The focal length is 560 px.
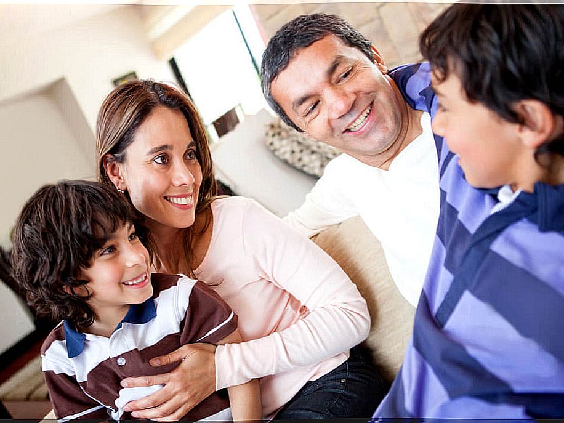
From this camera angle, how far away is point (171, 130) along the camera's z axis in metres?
0.94

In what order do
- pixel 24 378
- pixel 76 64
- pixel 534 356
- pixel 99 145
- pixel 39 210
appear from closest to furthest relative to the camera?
pixel 534 356, pixel 39 210, pixel 99 145, pixel 76 64, pixel 24 378

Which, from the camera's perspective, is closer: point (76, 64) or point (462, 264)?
point (462, 264)

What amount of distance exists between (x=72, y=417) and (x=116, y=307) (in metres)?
0.19

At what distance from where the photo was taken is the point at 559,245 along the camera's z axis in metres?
0.51

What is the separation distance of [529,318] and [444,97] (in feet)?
0.73

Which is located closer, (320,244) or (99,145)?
(99,145)

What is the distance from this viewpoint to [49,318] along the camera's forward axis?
0.92 metres

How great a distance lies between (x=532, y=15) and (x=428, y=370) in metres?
0.37

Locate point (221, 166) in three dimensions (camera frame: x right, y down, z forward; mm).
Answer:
(-150, -113, 1407)

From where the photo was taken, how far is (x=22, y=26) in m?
1.34

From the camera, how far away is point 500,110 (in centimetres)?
50

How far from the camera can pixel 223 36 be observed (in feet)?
4.12

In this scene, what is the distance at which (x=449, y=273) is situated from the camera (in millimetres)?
636

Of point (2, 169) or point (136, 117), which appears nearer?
point (136, 117)

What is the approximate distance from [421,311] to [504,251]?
5.6 inches

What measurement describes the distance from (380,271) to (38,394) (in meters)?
1.92

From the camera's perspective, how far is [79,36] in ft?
4.45

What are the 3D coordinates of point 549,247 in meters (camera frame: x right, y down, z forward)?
(0.25, 0.03, 0.52)

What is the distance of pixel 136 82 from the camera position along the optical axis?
0.97 m

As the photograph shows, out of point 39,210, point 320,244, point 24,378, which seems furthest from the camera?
point 24,378

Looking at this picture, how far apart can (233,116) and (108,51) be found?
0.33 meters

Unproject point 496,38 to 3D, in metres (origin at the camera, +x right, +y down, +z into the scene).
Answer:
(0.19, -0.15, 0.49)
